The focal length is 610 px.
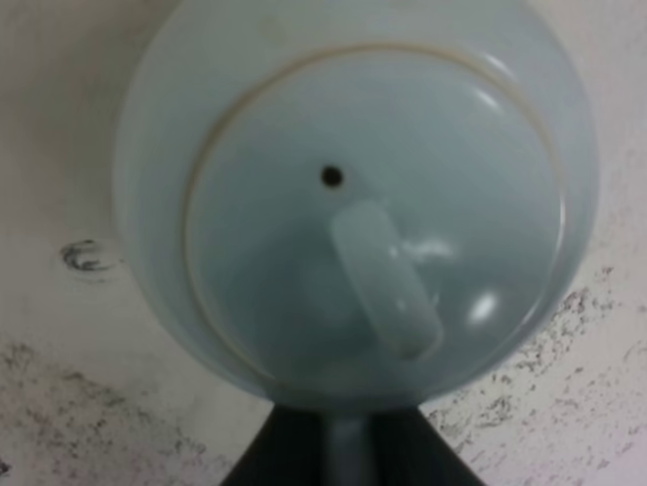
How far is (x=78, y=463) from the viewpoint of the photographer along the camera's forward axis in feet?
0.573

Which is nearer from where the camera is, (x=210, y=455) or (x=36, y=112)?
(x=36, y=112)

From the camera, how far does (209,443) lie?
17.8 cm

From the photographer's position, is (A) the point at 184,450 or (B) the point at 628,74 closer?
(B) the point at 628,74

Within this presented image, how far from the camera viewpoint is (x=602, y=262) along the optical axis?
0.555ft

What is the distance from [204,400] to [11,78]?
0.094 m

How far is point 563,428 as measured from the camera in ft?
0.623

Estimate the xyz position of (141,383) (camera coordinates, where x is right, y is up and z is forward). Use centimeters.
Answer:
(-5.0, -3.8, 16.7)

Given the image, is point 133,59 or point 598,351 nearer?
point 133,59

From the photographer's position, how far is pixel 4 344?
158 millimetres

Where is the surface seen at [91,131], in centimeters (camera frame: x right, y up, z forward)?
(-5.2, 2.5, 13.9)

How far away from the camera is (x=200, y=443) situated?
6.98 inches

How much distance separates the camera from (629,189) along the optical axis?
0.162 metres

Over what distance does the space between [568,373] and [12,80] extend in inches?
6.48

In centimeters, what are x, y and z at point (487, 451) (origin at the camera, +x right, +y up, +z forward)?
(5.0, -6.4, 19.0)

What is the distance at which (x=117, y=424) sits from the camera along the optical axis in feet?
0.562

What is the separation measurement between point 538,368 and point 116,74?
13.8 cm

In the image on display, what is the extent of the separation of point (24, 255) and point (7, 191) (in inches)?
0.63

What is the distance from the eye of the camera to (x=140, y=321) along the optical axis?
0.524ft

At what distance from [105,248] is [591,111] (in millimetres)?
123

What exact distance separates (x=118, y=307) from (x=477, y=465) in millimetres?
118
